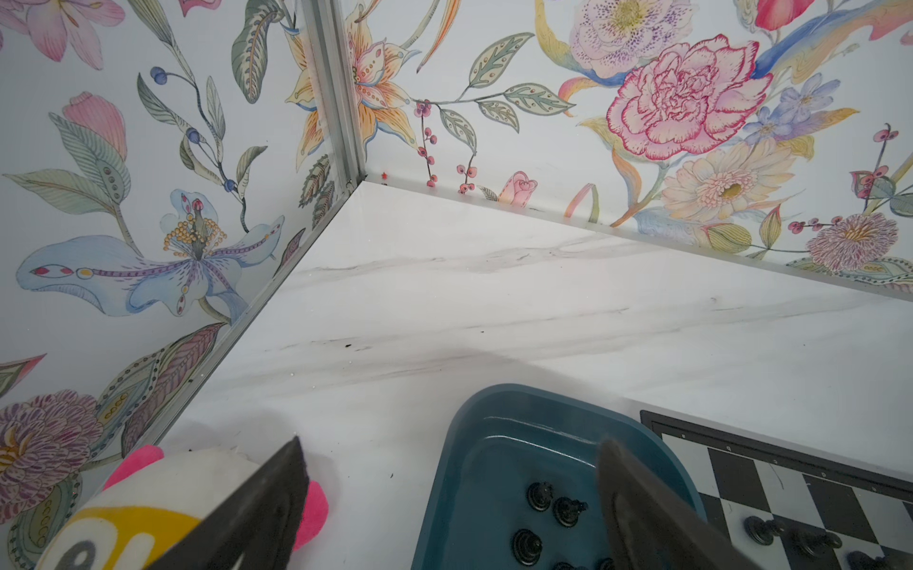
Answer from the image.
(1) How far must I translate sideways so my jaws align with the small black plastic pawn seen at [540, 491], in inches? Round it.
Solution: My estimate is 3 inches to the right.
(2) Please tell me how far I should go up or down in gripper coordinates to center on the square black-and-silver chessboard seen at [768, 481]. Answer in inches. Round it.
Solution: Shift 6 inches down.
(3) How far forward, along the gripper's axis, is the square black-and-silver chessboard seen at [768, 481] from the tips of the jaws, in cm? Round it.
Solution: 9 centimetres or so.
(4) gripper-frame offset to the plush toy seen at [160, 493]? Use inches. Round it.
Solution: The TCP reaches the plush toy seen at [160, 493] after a tool-frame translation of 6 inches to the left, 4 inches down and 2 inches forward.
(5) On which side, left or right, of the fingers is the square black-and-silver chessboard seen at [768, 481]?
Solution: From what I can see, right.
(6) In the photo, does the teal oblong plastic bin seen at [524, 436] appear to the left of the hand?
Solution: No.
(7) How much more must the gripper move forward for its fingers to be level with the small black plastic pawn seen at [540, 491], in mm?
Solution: Roughly 83 millimetres ahead of the tips.
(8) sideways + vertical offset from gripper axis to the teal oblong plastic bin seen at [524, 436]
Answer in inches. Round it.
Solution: Go 3 inches to the right and 6 inches down.
